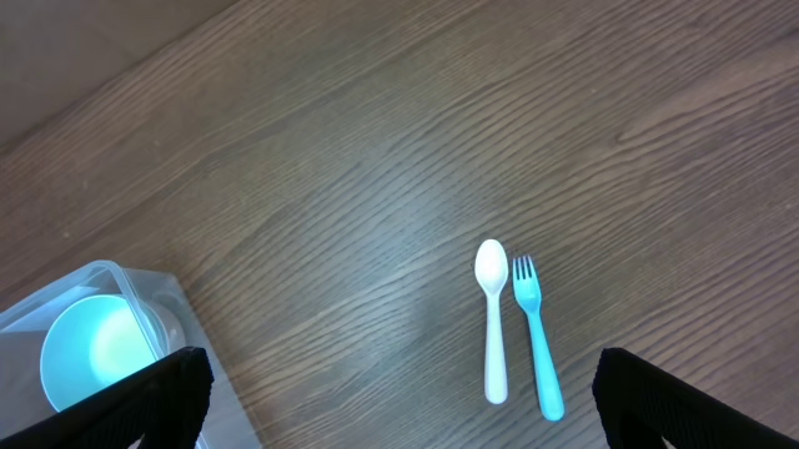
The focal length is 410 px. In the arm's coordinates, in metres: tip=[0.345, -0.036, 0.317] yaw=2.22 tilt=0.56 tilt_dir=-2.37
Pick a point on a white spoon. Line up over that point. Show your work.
White spoon: at (492, 260)
Where the gripper would land: (421, 295)
Error right in the image ≈ 0.071 m
Error up in the image ≈ 0.037 m
Image right, in the arm's axes = (cos(yaw), sin(yaw)) = (cos(2.22), sin(2.22)) = (-0.605, 0.797)
Image up, in the arm's axes = (-sin(yaw), cos(yaw)) = (-0.797, -0.605)
Move = error right × image right + error up × image up = 0.071 × (-0.605, 0.797) + 0.037 × (-0.797, -0.605) = (-0.072, 0.034) m
New position = tip + move = (0.345, -0.036) + (-0.072, 0.034) = (0.273, -0.002) m
Length of the move = √((-0.072)² + 0.034²) = 0.080 m
Lined up already (within 0.02 m)? 0.080 ≥ 0.02, so no
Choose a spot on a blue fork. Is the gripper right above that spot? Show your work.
Blue fork: at (526, 280)
Where the gripper would land: (421, 295)
Error right in the image ≈ 0.105 m
Error up in the image ≈ 0.017 m
Image right, in the arm's axes = (cos(yaw), sin(yaw)) = (cos(2.22), sin(2.22)) = (-0.605, 0.797)
Image up, in the arm's axes = (-sin(yaw), cos(yaw)) = (-0.797, -0.605)
Move = error right × image right + error up × image up = 0.105 × (-0.605, 0.797) + 0.017 × (-0.797, -0.605) = (-0.077, 0.073) m
New position = tip + move = (0.345, -0.036) + (-0.077, 0.073) = (0.268, 0.037) m
Length of the move = √((-0.077)² + 0.073²) = 0.106 m
Lined up (within 0.02 m)? 0.106 ≥ 0.02, so no
